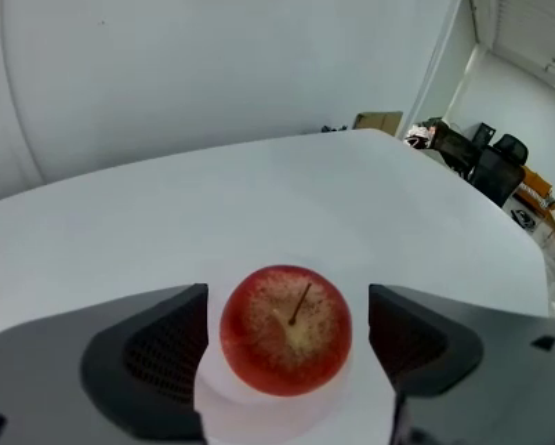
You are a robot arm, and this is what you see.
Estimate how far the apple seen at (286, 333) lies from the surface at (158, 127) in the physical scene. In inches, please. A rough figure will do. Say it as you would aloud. Seventeen inches
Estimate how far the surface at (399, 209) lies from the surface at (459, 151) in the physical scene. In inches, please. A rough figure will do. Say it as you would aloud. Seventy-seven inches
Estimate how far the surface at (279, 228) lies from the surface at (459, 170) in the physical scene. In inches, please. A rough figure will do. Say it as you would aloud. Eighty-six inches
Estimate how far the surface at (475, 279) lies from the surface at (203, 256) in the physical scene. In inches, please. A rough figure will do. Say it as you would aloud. Fourteen inches
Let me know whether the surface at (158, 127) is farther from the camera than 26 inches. No
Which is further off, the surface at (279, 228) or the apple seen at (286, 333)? The surface at (279, 228)
